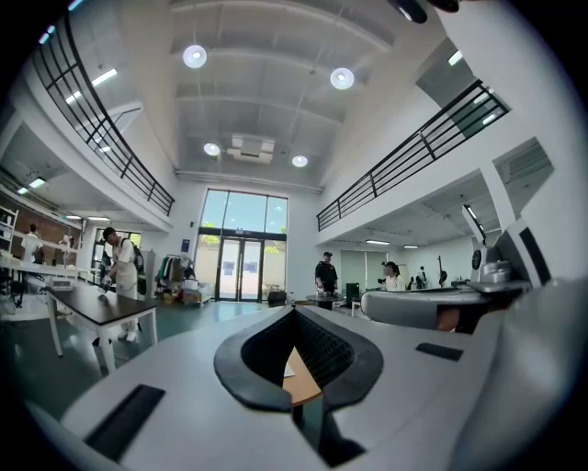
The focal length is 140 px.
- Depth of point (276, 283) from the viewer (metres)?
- Point (276, 283) is at a depth of 4.847 metres.
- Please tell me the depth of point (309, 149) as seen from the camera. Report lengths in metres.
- From the viewpoint of this photo, point (309, 149) is 4.632 metres away.
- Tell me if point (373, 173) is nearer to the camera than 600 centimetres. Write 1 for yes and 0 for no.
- 1
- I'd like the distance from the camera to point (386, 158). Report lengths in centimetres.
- In this image, the depth of point (386, 158) is roughly 241.1 centimetres.
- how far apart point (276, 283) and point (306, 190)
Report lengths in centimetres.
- The actual distance between point (276, 283) and point (306, 190) is close to 390.6 centimetres.
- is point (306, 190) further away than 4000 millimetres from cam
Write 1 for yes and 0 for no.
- 1
